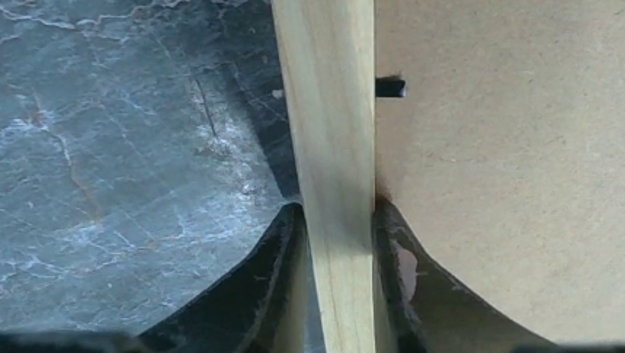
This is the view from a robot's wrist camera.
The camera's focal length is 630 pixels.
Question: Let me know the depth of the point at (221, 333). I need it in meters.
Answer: about 0.077 m

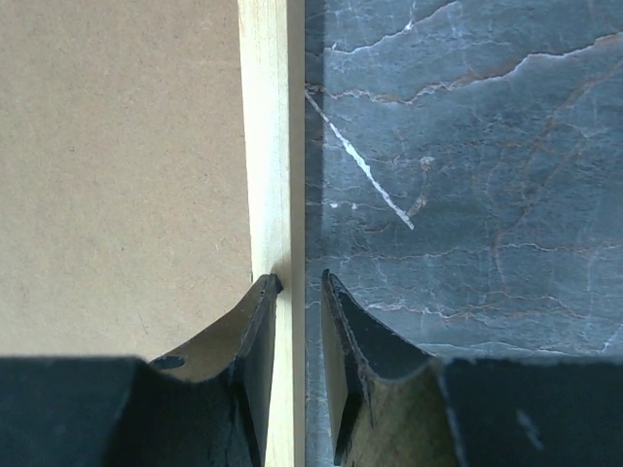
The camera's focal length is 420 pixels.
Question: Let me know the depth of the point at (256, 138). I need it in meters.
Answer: about 0.140 m

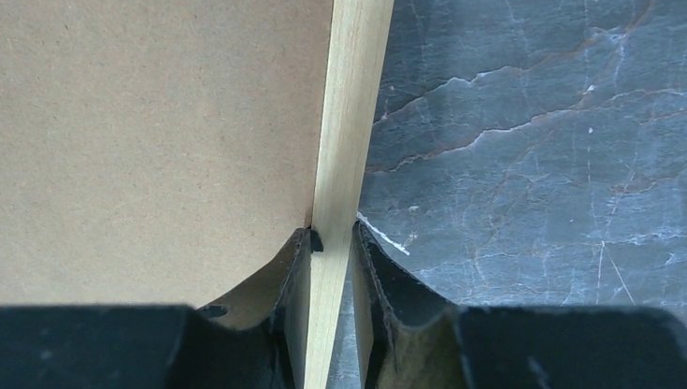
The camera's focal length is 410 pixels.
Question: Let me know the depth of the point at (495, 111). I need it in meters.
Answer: about 0.131 m

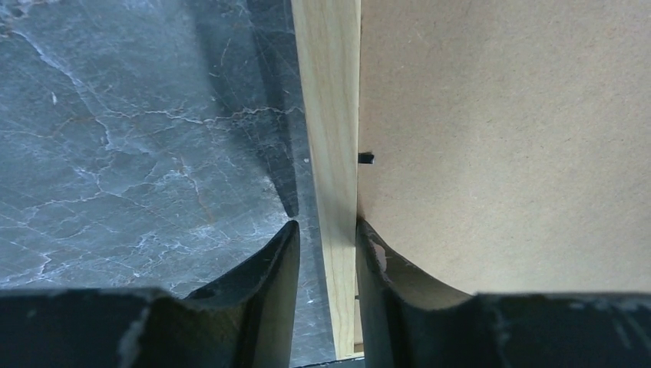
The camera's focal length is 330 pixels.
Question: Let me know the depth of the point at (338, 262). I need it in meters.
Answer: about 0.161 m

